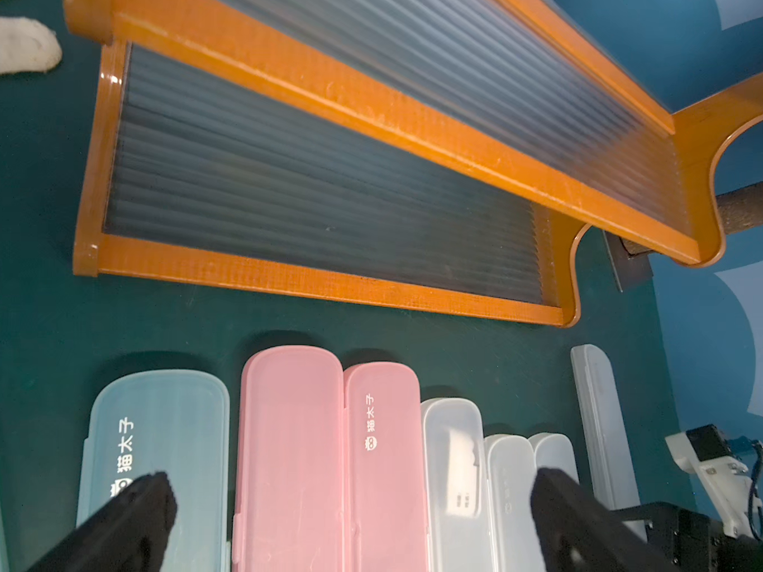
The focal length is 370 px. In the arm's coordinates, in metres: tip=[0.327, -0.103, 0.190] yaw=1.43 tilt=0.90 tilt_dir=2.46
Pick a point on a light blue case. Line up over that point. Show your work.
Light blue case: pixel (160, 414)
Where the gripper would land: (207, 416)
Offset right in the image ≈ -0.026 m
Offset up in the image ≈ 0.002 m
Image right, in the arm's axes = (cos(yaw), sin(yaw)) = (cos(1.43), sin(1.43)) = (0.140, 0.990)
Image up, in the arm's axes = (-sin(yaw), cos(yaw)) = (-0.990, 0.140)
Move = offset right × image right + offset up × image up = -0.026 × (0.140, 0.990) + 0.002 × (-0.990, 0.140) = (-0.006, -0.025) m
New position = tip + move = (0.327, -0.103) + (-0.006, -0.025) = (0.321, -0.128) m
Distance to move = √((-0.006)² + (-0.025)²) = 0.026 m
Lined up before moving (within 0.02 m)? 0.026 ≥ 0.02, so no
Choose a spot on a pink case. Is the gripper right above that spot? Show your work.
Pink case: pixel (384, 426)
Where the gripper would land: (207, 416)
Offset right in the image ≈ 0.135 m
Offset up in the image ≈ -0.015 m
Image right, in the arm's axes = (cos(yaw), sin(yaw)) = (cos(1.43), sin(1.43)) = (0.140, 0.990)
Image up, in the arm's axes = (-sin(yaw), cos(yaw)) = (-0.990, 0.140)
Move = offset right × image right + offset up × image up = 0.135 × (0.140, 0.990) + (-0.015) × (-0.990, 0.140) = (0.034, 0.132) m
New position = tip + move = (0.327, -0.103) + (0.034, 0.132) = (0.361, 0.029) m
Distance to move = √(0.034² + 0.132²) = 0.136 m
Lined up (within 0.02 m)? 0.136 ≥ 0.02, so no
